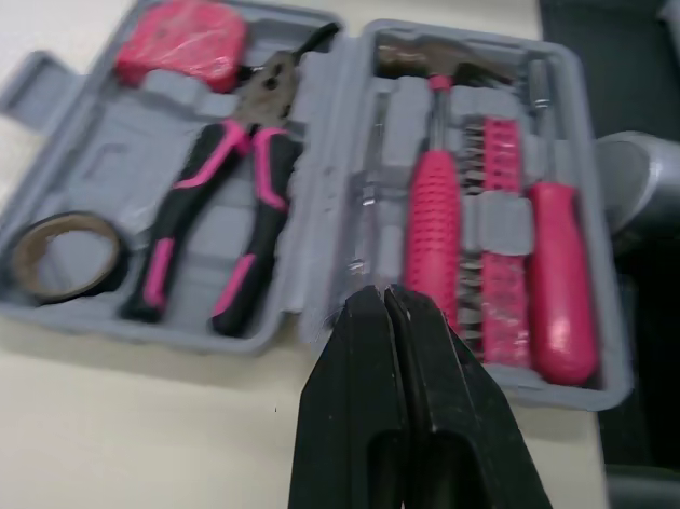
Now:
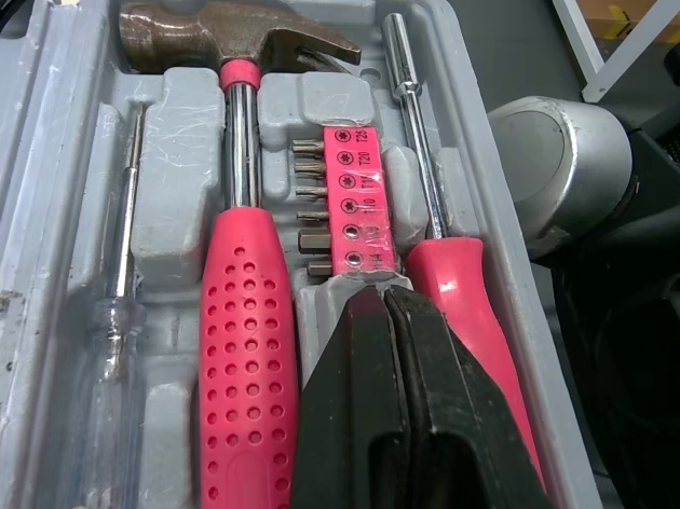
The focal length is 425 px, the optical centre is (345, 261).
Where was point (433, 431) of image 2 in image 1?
on the gripper
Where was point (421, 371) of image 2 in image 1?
on the gripper
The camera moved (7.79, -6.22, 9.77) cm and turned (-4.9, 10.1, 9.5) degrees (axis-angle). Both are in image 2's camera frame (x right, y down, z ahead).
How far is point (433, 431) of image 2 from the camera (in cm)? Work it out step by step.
Same point in image 1: it moves with the camera, so can't triangulate
Depth by eye ≈ 5.7 cm
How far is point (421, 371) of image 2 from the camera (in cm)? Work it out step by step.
Same point in image 1: it moves with the camera, so can't triangulate
Depth by eye ≈ 6.3 cm
